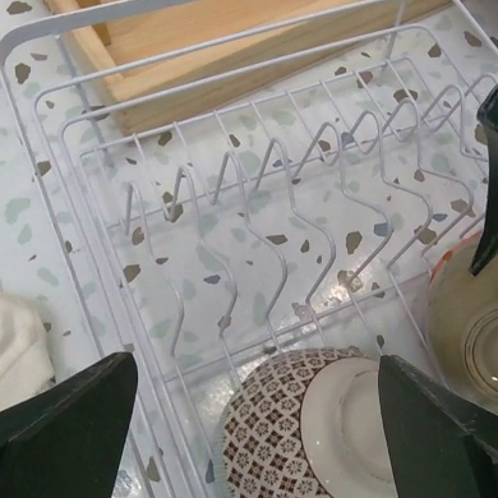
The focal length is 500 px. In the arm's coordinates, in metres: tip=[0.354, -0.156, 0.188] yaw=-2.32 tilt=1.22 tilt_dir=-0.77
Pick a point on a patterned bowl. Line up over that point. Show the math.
Patterned bowl: at (303, 467)
Spot straight below the gripper: (252, 411)
Offset right in the image: about 0.023 m
Offset up in the image: about -0.026 m
Image right, in the arm's axes = (cos(yaw), sin(yaw)) = (cos(-2.32), sin(-2.32)) = (-0.681, -0.732)
Image up, in the arm's axes = (-sin(yaw), cos(yaw)) = (0.732, -0.681)
Move = offset right * image right + offset up * image up = 0.023 * (-0.681, -0.732) + (-0.026) * (0.732, -0.681) = (-0.035, 0.001) m
New position = tip + move = (0.354, -0.156) + (-0.035, 0.001) = (0.319, -0.155) m
Length of the move = sqrt((-0.035)^2 + 0.001^2) = 0.035 m
Lined up already (within 0.02 m)? 0.035 >= 0.02, so no
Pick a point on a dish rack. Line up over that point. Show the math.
Dish rack: at (285, 218)
Spot straight below the gripper: (252, 411)
Offset right in the image: about 0.021 m
Offset up in the image: about 0.148 m
Image right, in the arm's axes = (cos(yaw), sin(yaw)) = (cos(-2.32), sin(-2.32)) = (-0.681, -0.732)
Image up, in the arm's axes = (-sin(yaw), cos(yaw)) = (0.732, -0.681)
Move = offset right * image right + offset up * image up = 0.021 * (-0.681, -0.732) + 0.148 * (0.732, -0.681) = (0.094, -0.116) m
New position = tip + move = (0.354, -0.156) + (0.094, -0.116) = (0.448, -0.272) m
Length of the move = sqrt(0.094^2 + (-0.116)^2) = 0.149 m
Lined up already (within 0.02 m)? 0.149 >= 0.02, so no
